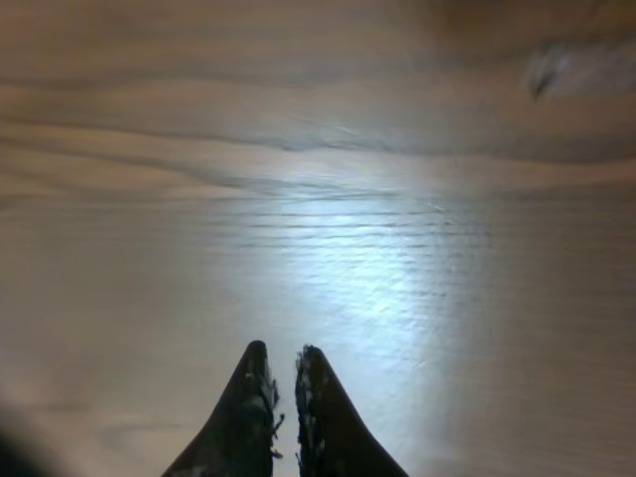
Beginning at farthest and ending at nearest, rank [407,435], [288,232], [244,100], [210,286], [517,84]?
1. [407,435]
2. [210,286]
3. [288,232]
4. [244,100]
5. [517,84]

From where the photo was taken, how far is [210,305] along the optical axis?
0.726ft

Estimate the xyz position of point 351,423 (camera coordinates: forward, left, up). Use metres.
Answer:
(0.064, -0.005, -0.027)

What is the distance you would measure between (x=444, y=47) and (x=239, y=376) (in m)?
0.116

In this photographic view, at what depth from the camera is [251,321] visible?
22.0 centimetres

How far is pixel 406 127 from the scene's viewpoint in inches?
5.99

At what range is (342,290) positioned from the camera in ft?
0.643

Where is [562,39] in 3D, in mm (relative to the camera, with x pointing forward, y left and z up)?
(129, -70, 57)

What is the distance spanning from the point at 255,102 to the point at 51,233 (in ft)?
0.480

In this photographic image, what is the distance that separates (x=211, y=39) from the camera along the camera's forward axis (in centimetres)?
15.0

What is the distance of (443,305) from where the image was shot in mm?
187

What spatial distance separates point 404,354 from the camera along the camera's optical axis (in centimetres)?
20.7

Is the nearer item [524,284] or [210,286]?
[524,284]

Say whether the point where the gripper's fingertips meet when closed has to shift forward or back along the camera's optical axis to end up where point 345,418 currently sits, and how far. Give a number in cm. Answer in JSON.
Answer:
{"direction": "back", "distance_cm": 3.0}

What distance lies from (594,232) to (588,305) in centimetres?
3.2

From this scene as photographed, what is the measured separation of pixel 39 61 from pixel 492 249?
0.199 meters

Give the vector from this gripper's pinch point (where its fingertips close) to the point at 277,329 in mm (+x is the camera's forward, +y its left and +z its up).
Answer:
(124, 12, -12)

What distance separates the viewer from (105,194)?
7.83 inches

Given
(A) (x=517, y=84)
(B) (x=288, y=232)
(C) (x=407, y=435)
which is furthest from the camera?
(C) (x=407, y=435)

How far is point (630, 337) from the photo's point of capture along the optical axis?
17.5 cm

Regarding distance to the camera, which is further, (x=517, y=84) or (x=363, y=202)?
(x=363, y=202)

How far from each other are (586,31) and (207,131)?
128 mm

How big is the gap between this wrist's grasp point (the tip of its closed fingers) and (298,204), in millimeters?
96

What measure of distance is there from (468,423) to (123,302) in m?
0.195

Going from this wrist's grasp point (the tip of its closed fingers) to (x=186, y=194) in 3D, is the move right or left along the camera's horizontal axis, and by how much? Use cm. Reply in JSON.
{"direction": "left", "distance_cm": 5.0}

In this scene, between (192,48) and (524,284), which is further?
(524,284)

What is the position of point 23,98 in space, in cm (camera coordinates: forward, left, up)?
(18.1, 13.3, 6.3)
